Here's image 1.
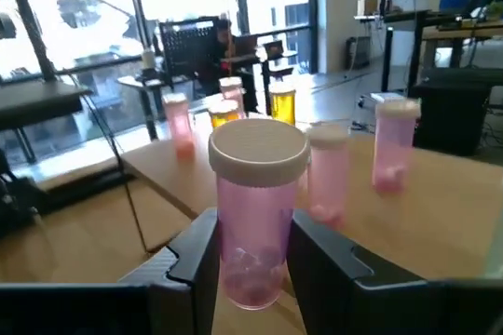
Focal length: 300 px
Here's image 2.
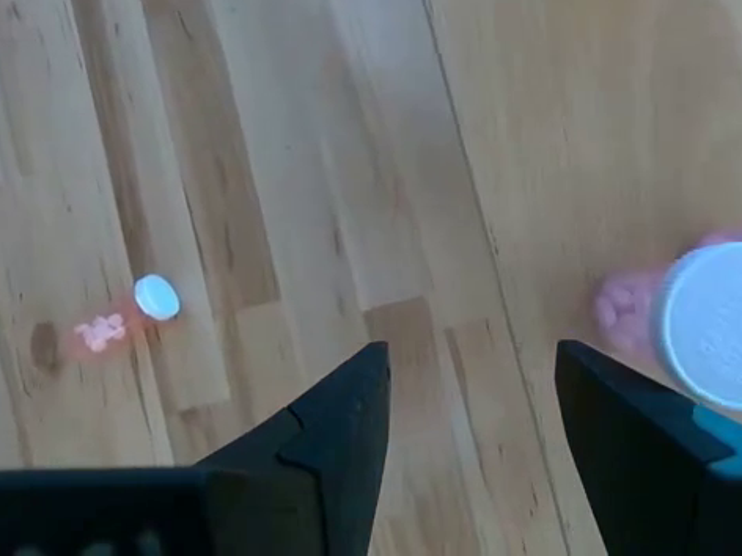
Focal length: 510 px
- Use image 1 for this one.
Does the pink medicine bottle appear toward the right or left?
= right
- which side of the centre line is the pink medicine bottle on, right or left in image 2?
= left
